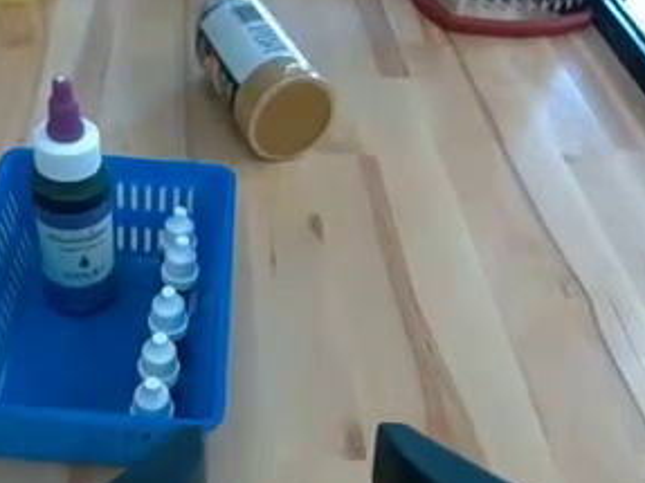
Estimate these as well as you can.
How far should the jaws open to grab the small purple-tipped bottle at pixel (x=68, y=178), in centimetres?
My estimate is 3.1cm.
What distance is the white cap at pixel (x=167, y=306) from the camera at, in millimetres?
Roughly 318mm.
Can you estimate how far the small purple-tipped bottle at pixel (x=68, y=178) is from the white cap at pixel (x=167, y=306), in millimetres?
Somewhere around 67mm.
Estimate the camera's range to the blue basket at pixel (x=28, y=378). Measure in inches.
About 13.3in.
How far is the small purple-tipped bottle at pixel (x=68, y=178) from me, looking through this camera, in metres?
Roughly 0.301m.
